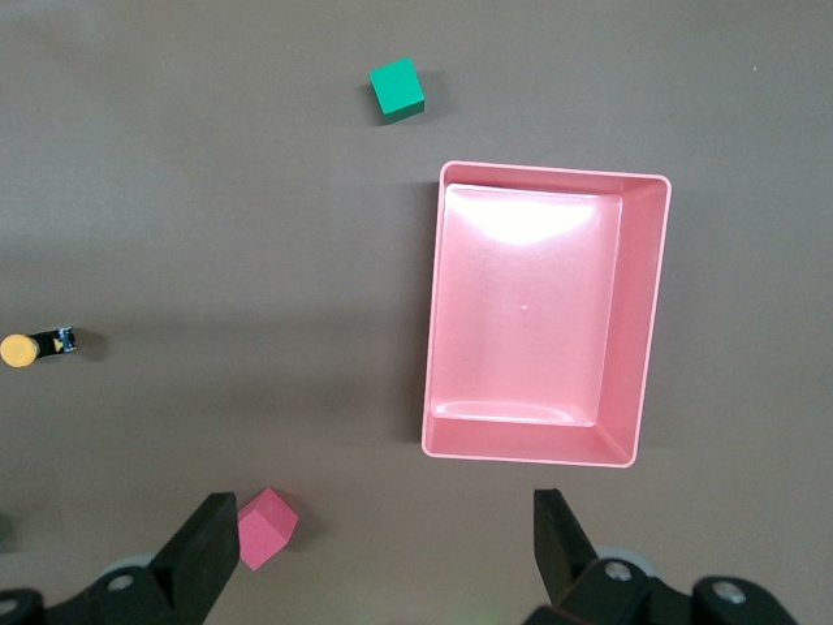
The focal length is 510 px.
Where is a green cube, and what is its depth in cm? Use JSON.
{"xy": [397, 87], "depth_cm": 56.0}
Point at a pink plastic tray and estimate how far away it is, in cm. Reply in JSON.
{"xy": [548, 259], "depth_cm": 63.3}
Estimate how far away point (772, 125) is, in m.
0.607
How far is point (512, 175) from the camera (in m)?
0.552
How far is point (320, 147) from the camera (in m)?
0.617
